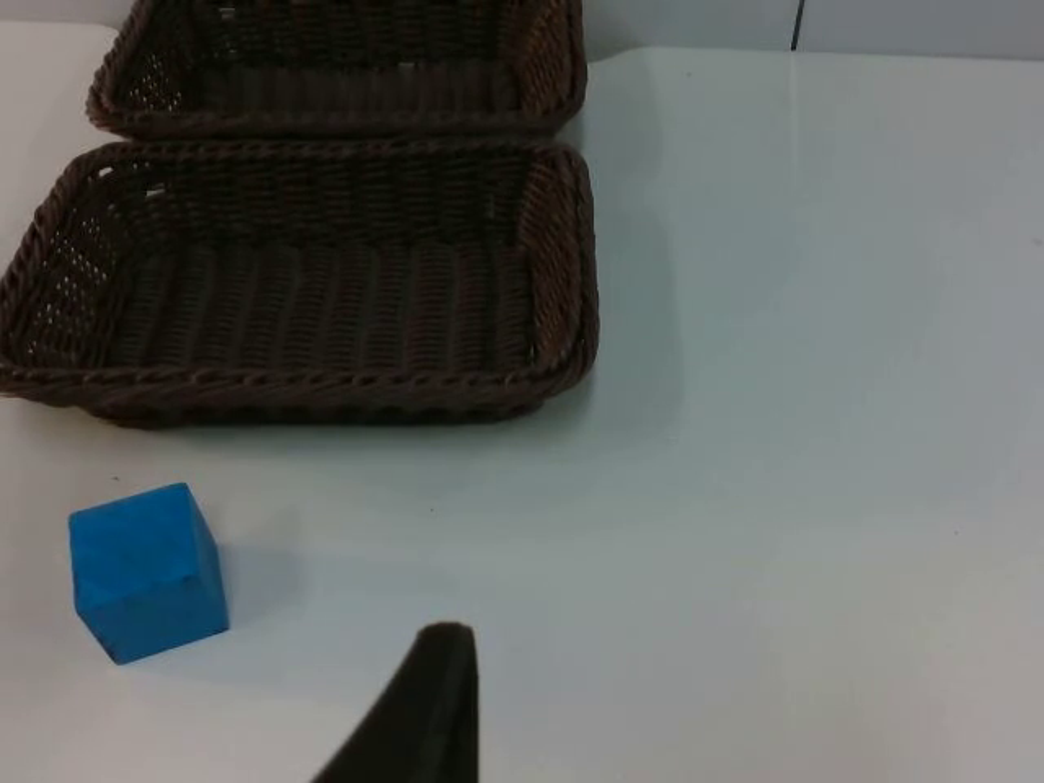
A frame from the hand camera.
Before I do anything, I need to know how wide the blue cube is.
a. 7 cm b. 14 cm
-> a.
